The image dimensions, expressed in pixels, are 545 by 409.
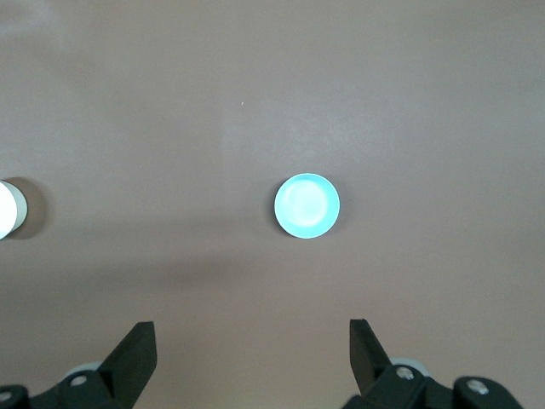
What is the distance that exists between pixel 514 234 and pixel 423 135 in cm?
28.3

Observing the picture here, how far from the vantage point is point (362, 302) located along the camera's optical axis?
67.9 centimetres

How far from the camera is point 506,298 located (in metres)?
0.69

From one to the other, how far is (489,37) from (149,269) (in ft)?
2.63

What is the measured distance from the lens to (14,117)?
0.62m

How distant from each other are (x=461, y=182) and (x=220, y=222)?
0.49m

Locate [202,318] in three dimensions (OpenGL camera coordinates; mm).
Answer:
(-148, -230, -673)

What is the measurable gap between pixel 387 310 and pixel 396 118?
39.1 cm

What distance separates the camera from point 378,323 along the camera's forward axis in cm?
68.5

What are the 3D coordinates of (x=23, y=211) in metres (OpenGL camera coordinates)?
(-0.476, -0.011, -0.618)

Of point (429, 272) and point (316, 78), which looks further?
point (429, 272)

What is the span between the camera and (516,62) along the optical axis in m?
0.63

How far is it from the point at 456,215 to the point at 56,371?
2.899 ft

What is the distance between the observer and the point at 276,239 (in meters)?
0.66

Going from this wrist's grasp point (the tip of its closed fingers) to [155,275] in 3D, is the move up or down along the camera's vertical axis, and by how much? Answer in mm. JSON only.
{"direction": "down", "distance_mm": 81}

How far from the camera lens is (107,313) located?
667mm

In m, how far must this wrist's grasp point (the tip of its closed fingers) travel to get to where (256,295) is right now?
0.52

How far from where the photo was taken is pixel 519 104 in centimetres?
64.0

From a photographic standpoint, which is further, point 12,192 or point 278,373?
point 278,373

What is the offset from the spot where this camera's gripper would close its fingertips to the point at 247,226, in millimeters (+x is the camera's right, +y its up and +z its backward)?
(-43, 19, -490)

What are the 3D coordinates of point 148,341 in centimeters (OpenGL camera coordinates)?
(-5.5, -5.9, -14.2)

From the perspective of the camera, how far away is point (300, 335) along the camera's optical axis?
68.3 centimetres

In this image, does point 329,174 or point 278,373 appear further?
point 278,373

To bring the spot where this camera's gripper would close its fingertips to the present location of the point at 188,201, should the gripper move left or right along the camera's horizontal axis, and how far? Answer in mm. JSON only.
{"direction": "left", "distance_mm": 157}

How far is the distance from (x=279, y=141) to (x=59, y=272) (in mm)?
512
